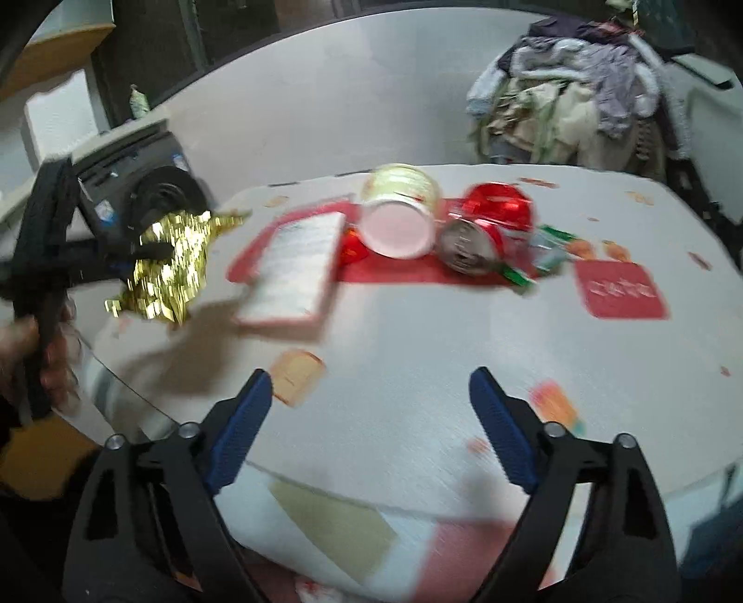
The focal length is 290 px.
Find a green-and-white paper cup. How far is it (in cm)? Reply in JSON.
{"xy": [399, 209], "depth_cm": 24.2}
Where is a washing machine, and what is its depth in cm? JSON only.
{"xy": [139, 186], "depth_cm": 74.3}
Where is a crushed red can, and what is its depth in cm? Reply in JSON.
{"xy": [483, 227], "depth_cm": 20.6}
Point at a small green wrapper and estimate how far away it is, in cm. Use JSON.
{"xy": [548, 251], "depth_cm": 21.4}
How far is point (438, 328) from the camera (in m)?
0.208
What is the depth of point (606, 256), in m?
0.214
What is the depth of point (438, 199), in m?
0.255
